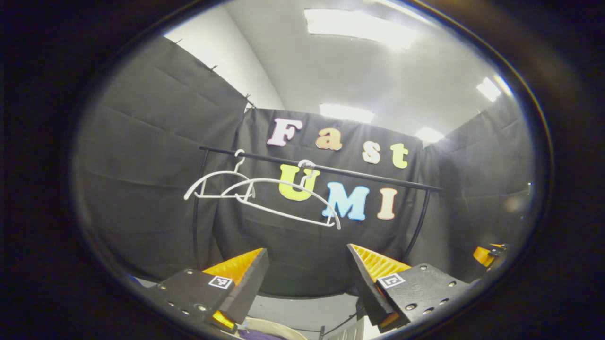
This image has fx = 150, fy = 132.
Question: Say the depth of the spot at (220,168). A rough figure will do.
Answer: 52 in

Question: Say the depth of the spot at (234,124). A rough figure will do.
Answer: 58 in

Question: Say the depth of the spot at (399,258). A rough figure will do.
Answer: 30 in

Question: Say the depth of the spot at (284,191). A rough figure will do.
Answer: 51 in

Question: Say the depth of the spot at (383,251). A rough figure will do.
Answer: 33 in

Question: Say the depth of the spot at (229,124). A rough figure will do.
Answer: 55 in

